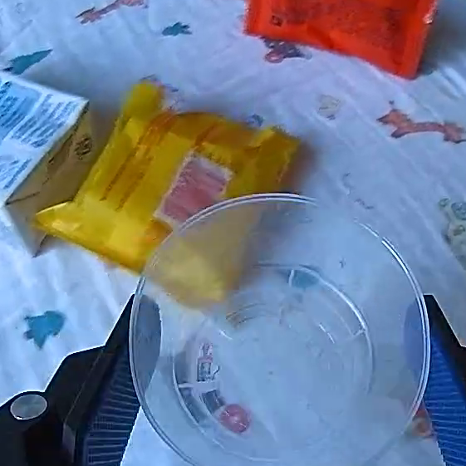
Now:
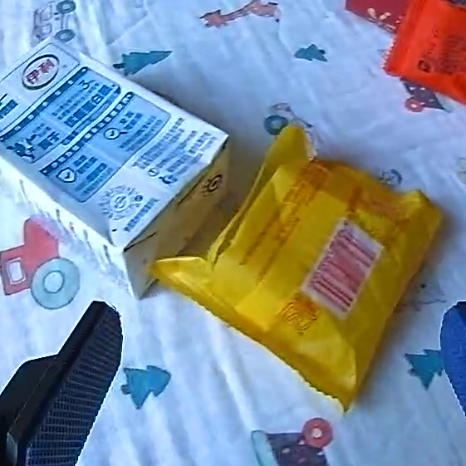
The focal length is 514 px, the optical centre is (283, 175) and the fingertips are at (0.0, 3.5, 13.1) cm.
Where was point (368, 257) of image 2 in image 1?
[218, 182]
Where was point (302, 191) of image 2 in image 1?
[153, 134]
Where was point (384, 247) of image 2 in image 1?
[233, 173]
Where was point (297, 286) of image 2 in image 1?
[152, 212]
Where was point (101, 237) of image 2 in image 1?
out of view
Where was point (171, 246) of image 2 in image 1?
[51, 201]
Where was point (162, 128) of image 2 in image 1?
[34, 105]
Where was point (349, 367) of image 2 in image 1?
[214, 283]
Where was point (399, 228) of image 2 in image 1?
[248, 154]
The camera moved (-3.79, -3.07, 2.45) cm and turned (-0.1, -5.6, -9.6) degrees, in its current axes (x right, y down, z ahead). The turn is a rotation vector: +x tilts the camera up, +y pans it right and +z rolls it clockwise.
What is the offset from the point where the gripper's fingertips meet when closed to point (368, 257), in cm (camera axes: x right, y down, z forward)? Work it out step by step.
In image 1: (218, 182)
Lens distortion: small
With the camera's turn undone = (218, 182) rotated by (0.1, 5.6, 9.6) degrees = (268, 174)
Disparity in x = 268 − 368 = -100 px
Pixels from centre = 268 − 283 = -15 px
Depth = (focal length × move right − pixels from centre × move ahead) ÷ disparity = (514 × (-3.79) − (-15) × 2.45) ÷ (-100) = (-1948.06 − (-36.75)) ÷ (-100) = -1911.31 ÷ (-100) = 19.1 cm
Right of the camera = (x − centre x) × depth ÷ focal length = (368 − 283) × 19.1 ÷ 514 = 3.2 cm
Down from the camera = (y − centre y) × depth ÷ focal length = (257 − 175) × 19.1 ÷ 514 = 3.0 cm
Offset = (right, down, depth) − fingertips = (3.2, 3.0, 19.1) − (0.0, 3.5, 13.1) = (3.2, -0.5, 6.0) cm
If I closed now, would that point be between the fingertips? no
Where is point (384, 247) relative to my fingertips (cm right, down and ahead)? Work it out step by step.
In image 1: (233, 173)
Lens distortion: small
With the camera's turn undone = (233, 173) rotated by (0.1, 5.6, 9.6) degrees = (284, 168)
Disparity in x = 284 − 384 = -100 px
Pixels from centre = 284 − 283 = 1 px
Depth = (focal length × move right − pixels from centre × move ahead) ÷ disparity = (514 × (-3.79) − 1 × 2.45) ÷ (-100) = (-1948.06 − 2.45) ÷ (-100) = -1950.51 ÷ (-100) = 19.5 cm
Right of the camera = (x − centre x) × depth ÷ focal length = (384 − 283) × 19.5 ÷ 514 = 3.8 cm
Down from the camera = (y − centre y) × depth ÷ focal length = (247 − 175) × 19.5 ÷ 514 = 2.7 cm
Offset = (right, down, depth) − fingertips = (3.8, 2.7, 19.5) − (0.0, 3.5, 13.1) = (3.8, -0.8, 6.4) cm
If I closed now, would that point be between the fingertips? no
